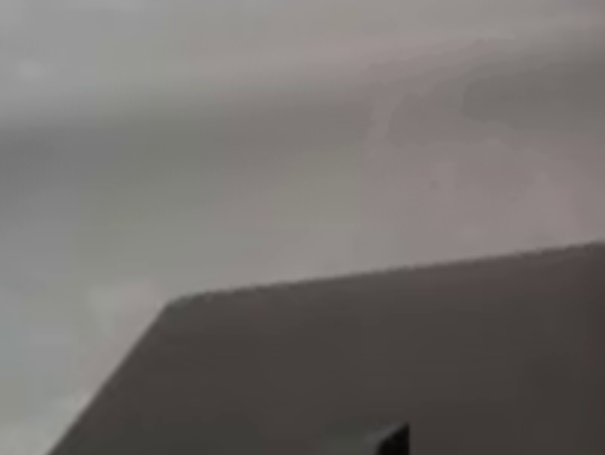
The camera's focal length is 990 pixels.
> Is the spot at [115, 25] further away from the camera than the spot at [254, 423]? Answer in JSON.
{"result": true}
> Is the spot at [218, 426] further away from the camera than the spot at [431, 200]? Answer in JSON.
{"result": false}
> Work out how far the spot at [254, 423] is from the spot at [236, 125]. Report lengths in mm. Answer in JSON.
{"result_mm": 317}
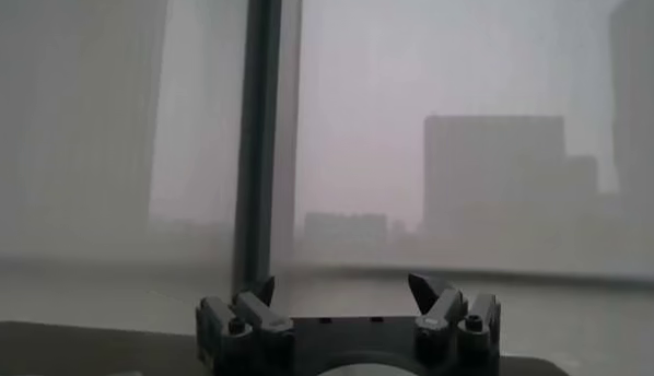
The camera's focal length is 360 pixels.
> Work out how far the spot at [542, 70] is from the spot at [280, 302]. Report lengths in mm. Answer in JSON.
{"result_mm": 968}
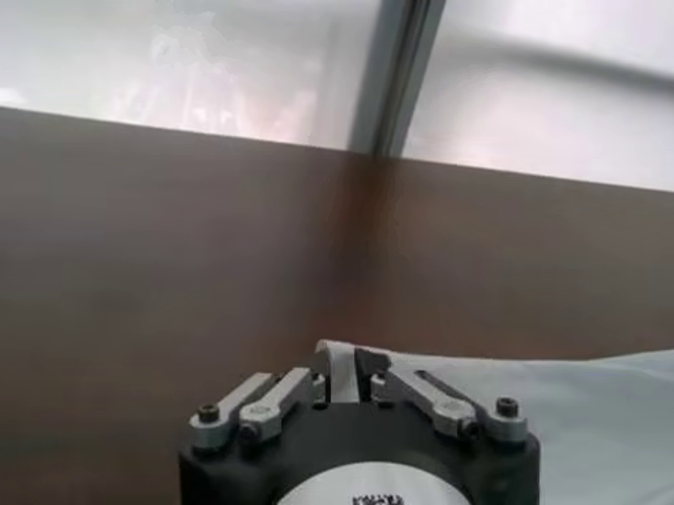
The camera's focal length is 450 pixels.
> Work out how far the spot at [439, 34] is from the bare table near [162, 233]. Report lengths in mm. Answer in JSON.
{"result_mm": 555}
